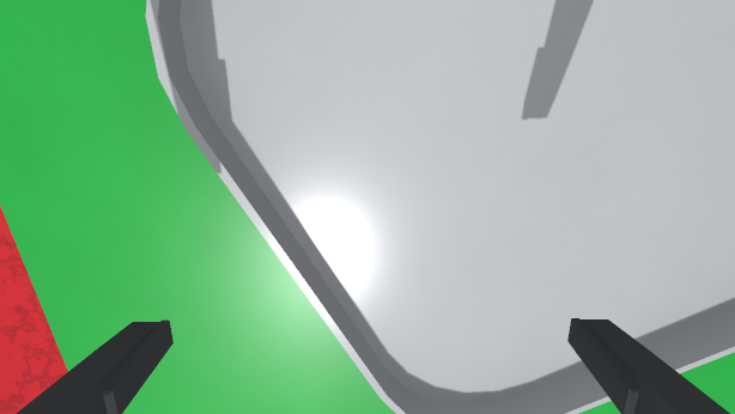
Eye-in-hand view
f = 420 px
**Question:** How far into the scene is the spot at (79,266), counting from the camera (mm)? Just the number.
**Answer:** 172

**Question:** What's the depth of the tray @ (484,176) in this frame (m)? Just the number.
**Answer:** 0.16

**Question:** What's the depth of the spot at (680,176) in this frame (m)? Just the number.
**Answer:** 0.16

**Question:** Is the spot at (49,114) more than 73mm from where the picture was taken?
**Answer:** yes

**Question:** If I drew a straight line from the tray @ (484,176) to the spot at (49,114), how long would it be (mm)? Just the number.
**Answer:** 157

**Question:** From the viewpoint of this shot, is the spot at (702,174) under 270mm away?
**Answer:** yes

